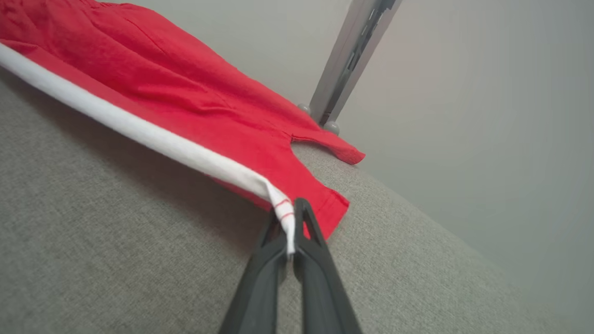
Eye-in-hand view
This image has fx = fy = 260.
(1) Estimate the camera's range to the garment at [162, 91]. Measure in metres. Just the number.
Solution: 0.211
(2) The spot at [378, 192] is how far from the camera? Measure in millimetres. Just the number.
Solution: 260
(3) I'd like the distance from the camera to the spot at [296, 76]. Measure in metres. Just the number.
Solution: 0.586
